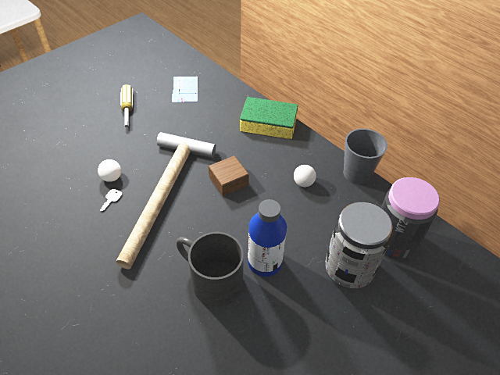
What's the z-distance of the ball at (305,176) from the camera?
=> 82.3 cm
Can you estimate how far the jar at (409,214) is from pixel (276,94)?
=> 98.4 cm
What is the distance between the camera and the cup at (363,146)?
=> 85.9 cm
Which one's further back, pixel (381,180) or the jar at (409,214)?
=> pixel (381,180)
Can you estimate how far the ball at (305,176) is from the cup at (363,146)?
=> 12.9 cm
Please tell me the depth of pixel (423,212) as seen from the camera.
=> 67.0 cm
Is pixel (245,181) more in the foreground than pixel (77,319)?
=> no
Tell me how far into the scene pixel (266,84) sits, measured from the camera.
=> 159.9 cm
